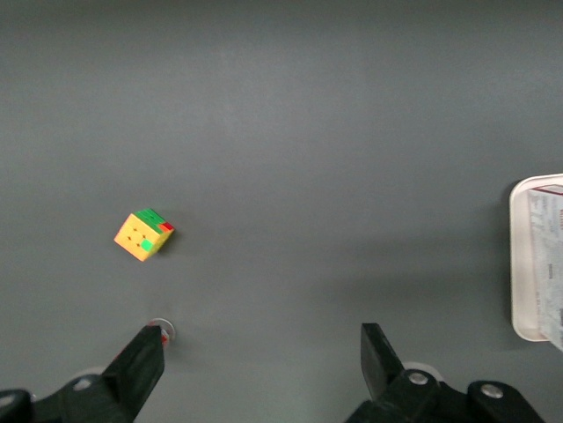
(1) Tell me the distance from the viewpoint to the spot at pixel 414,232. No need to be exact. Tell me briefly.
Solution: It's roughly 21 inches from the lens.
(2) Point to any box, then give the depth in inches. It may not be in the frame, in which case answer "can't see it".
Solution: 547,264, 20 inches
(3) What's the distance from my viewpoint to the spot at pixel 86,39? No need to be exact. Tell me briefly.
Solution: Maybe 21 inches.
